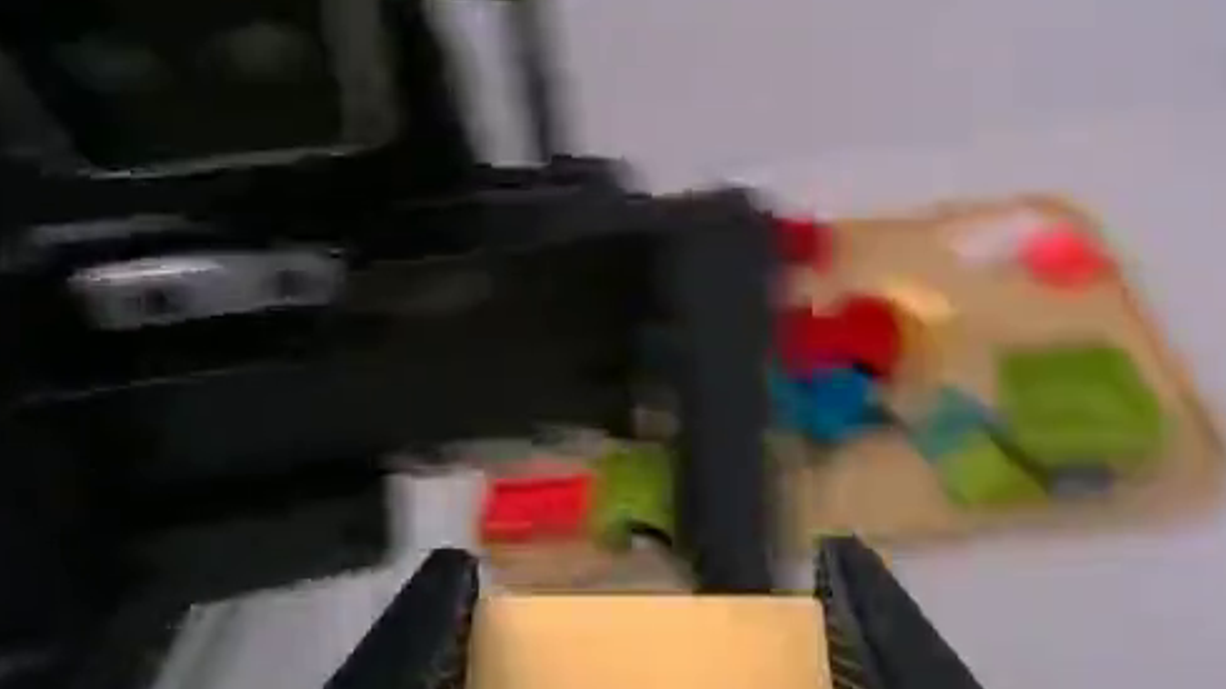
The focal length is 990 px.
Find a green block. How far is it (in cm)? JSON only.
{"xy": [1079, 402], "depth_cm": 47.1}
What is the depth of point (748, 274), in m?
0.146
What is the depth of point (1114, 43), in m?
0.739
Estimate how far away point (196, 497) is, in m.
0.166
